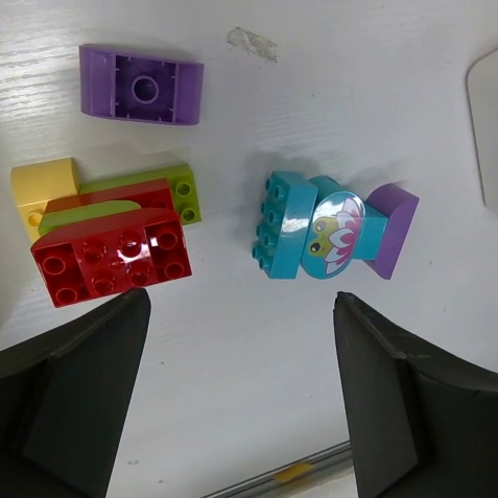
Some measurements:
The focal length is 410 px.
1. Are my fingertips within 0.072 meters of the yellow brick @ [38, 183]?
no
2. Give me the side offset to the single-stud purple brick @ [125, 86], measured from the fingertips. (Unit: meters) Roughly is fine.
0.06 meters to the left, approximately.
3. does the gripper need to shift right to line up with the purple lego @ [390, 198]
yes
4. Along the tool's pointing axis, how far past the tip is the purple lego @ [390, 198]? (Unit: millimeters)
About 129 millimeters.
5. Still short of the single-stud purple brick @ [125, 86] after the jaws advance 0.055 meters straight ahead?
yes
